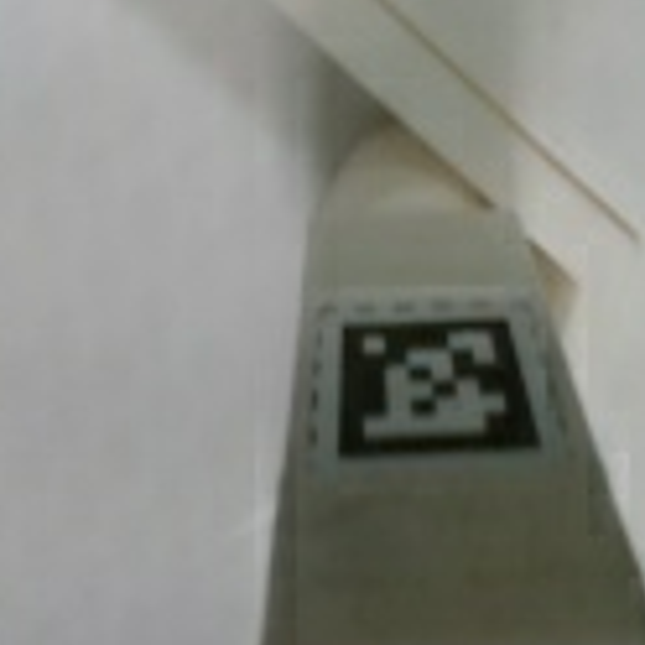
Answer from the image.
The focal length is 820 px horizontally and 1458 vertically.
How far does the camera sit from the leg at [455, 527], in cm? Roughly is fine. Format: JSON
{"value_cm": 6}

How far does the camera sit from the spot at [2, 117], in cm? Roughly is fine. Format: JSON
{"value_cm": 14}

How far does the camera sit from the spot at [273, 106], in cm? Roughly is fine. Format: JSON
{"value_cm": 14}

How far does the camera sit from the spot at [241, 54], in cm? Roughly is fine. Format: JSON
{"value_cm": 14}

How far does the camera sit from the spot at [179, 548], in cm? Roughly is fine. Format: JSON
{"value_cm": 16}

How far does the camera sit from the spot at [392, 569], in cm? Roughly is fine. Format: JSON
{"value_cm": 6}

